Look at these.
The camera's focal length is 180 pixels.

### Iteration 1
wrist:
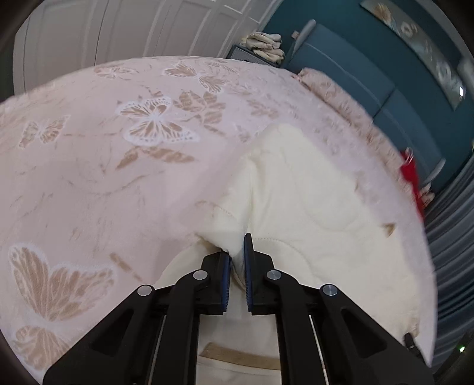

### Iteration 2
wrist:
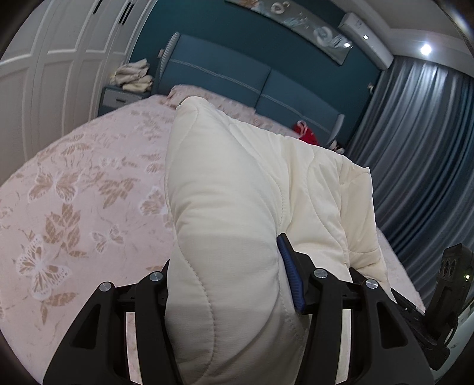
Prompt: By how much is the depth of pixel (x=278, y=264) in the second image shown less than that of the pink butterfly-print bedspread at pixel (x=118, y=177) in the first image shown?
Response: 50 millimetres

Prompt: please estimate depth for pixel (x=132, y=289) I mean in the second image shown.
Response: 70 millimetres

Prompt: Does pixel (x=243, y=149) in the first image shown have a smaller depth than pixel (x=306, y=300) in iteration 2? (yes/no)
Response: no

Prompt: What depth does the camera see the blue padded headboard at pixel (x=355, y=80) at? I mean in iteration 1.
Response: 1087 millimetres

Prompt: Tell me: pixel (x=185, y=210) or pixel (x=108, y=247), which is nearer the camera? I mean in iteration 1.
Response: pixel (x=108, y=247)

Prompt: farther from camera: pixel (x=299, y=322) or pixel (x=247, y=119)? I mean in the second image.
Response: pixel (x=247, y=119)

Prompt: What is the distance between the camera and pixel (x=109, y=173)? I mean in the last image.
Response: 373 millimetres

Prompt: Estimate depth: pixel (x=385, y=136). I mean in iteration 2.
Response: 1436 millimetres

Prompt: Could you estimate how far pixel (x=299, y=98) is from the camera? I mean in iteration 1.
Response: 673 millimetres

